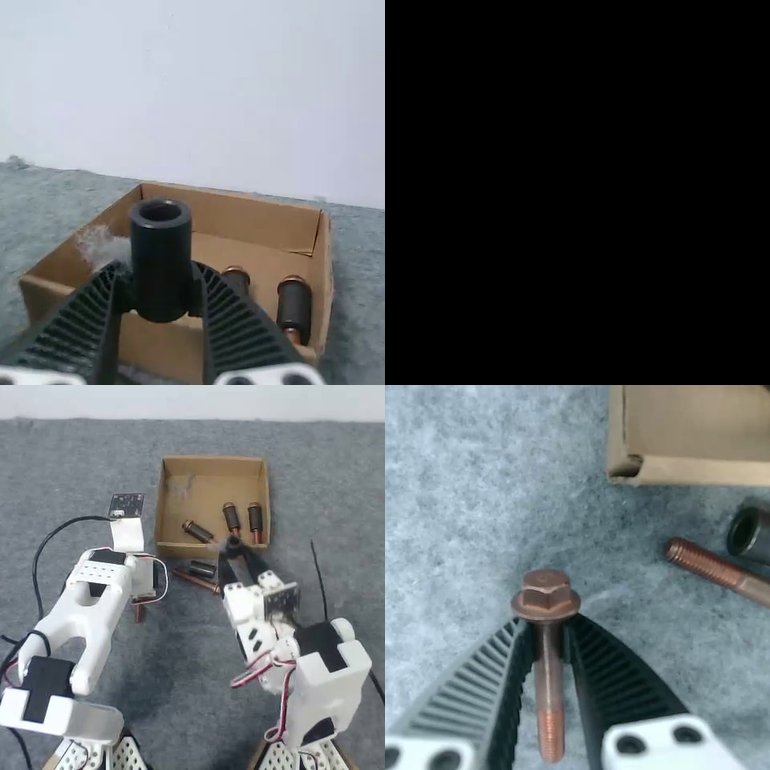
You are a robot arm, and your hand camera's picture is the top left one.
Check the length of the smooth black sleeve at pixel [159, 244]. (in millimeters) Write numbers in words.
thirty-nine millimetres
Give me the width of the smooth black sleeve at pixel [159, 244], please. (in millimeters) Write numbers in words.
eighteen millimetres
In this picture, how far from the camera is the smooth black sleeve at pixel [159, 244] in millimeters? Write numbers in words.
one hundred five millimetres
